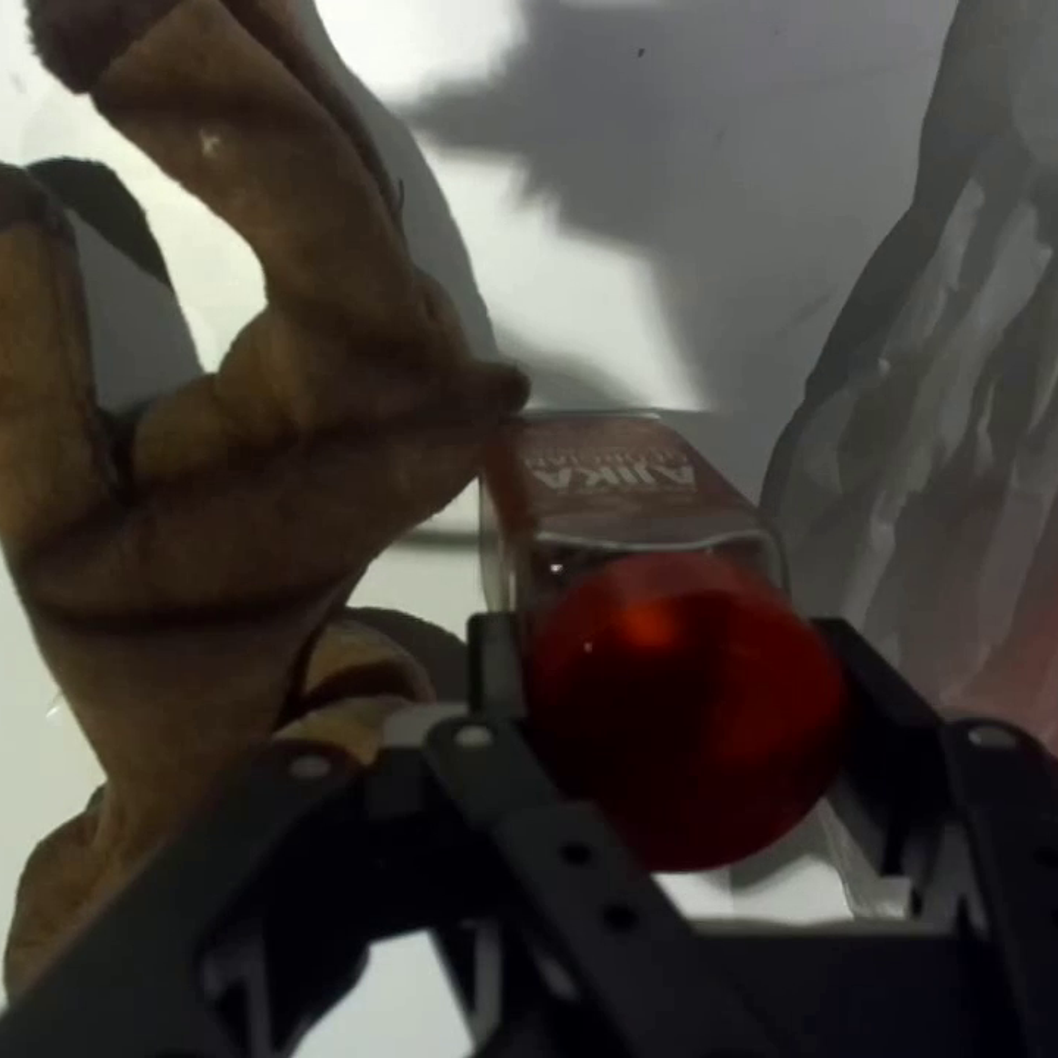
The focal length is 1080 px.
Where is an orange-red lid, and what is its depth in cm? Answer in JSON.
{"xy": [688, 703], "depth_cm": 14.4}
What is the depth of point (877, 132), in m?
0.22
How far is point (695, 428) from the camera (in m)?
0.24
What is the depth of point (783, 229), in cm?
22.6
